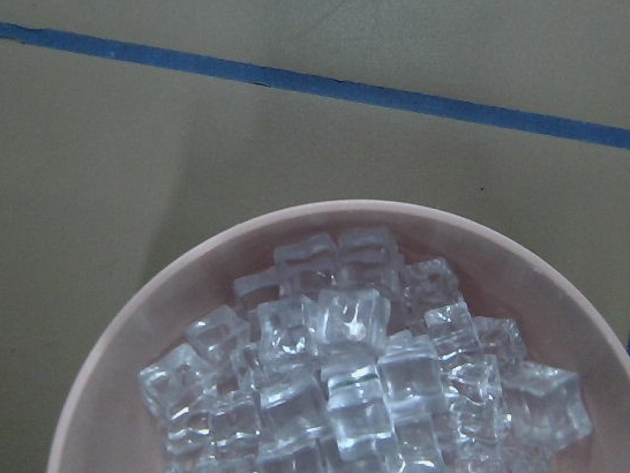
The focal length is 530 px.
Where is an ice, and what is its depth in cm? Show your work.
Location: (552, 420)
Edges: (511, 414), (579, 394)
Span in pixels = sqrt((579 - 511)^2 + (414 - 394)^2) = 71 px
Physical span: about 2.7 cm
Depth = focal length * physical span / span in pixels = 530 * 2.7 / 71 = 20.2 cm
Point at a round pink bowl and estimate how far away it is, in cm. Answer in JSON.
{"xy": [105, 433], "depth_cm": 19.7}
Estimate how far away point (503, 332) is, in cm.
22.0
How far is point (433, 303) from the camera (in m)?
0.219
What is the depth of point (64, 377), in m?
0.271
